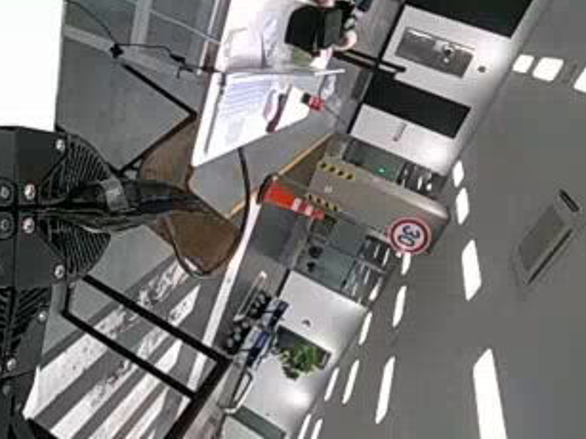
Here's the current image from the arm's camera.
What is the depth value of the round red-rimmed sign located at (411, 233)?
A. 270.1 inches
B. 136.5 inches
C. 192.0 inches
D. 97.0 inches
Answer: C
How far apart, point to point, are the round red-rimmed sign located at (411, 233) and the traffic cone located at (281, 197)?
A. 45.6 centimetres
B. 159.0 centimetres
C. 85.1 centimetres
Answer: B
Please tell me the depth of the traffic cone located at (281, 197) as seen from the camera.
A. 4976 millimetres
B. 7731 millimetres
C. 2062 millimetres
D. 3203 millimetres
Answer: A
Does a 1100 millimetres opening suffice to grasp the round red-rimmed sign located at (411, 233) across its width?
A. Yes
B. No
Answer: A
